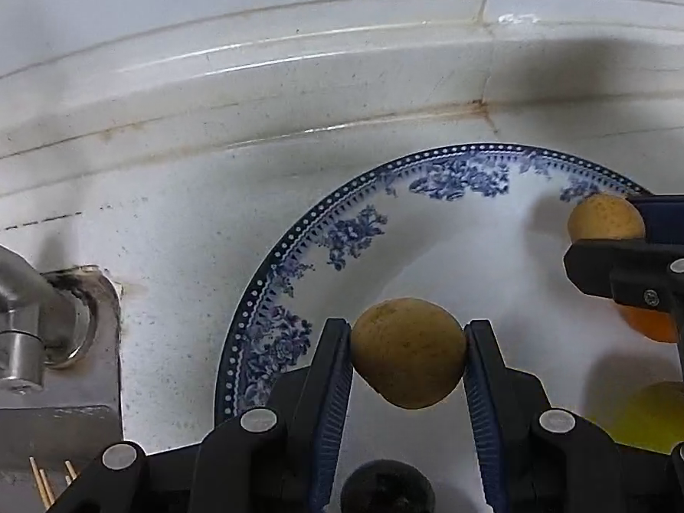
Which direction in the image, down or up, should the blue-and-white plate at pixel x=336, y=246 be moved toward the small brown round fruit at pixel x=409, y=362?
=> Down
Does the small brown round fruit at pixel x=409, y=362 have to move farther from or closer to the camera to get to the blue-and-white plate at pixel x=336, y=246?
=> Farther
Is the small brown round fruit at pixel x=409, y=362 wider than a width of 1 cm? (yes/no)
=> Yes
